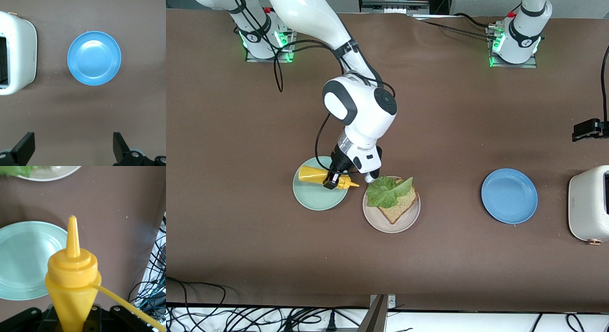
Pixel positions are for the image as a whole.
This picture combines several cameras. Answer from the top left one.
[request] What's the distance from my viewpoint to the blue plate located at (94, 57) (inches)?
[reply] 20.1 inches
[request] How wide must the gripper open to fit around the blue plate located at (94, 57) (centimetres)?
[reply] 20.1 centimetres
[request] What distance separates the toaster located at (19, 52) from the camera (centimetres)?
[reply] 35.6 centimetres
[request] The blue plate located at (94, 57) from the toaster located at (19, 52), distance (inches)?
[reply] 10.3 inches
